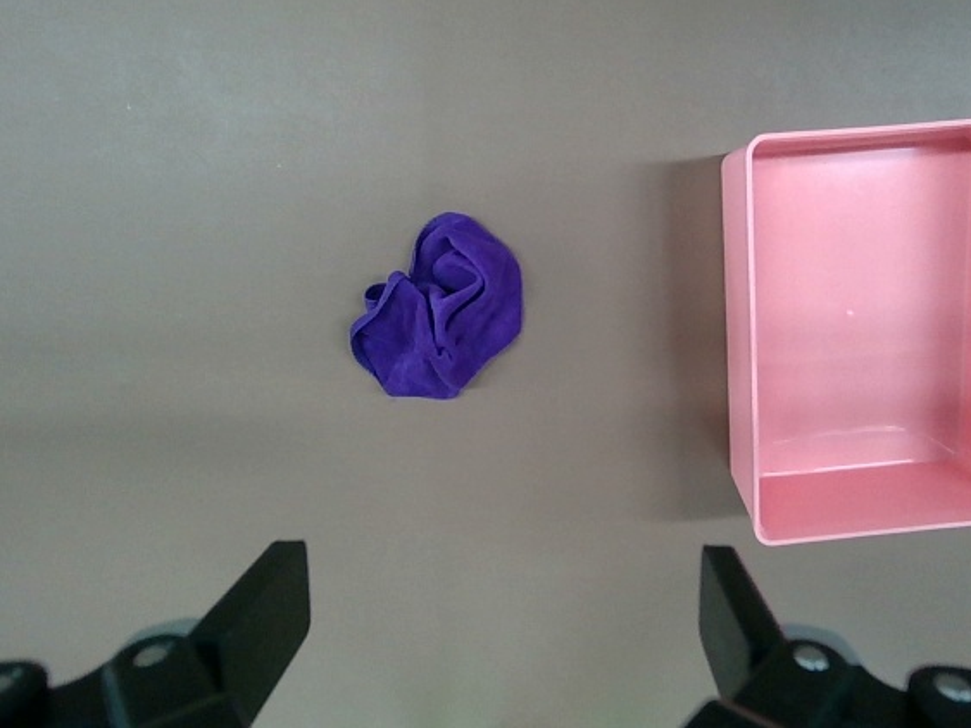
Right or left: which way to slide the gripper toward the cloth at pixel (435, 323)?
Hmm, left.
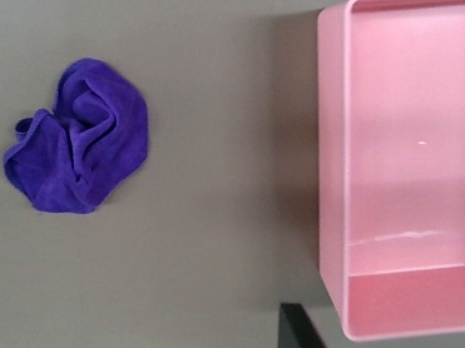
Right or left: which way to slide the gripper toward the cloth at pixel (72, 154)?
Hmm, left.
